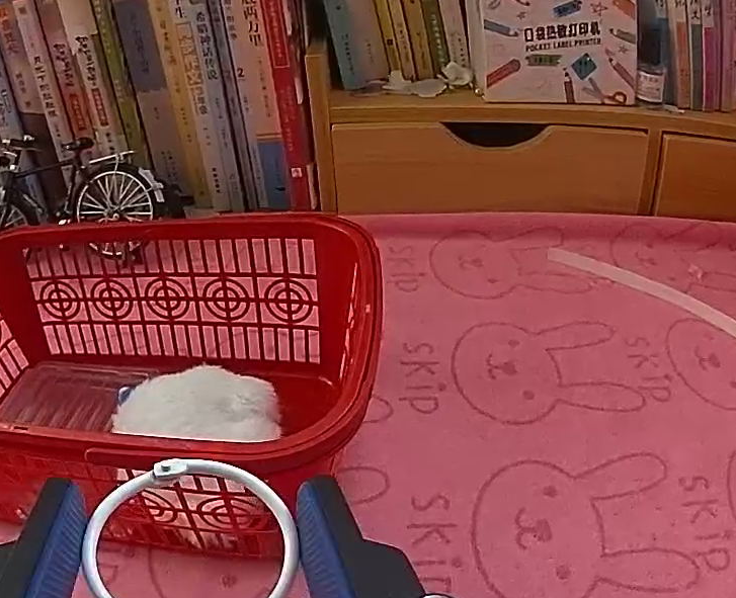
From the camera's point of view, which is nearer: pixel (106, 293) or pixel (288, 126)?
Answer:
pixel (106, 293)
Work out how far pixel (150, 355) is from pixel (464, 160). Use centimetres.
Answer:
24
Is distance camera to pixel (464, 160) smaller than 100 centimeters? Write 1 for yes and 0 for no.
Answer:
1
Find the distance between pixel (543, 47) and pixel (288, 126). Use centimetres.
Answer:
19
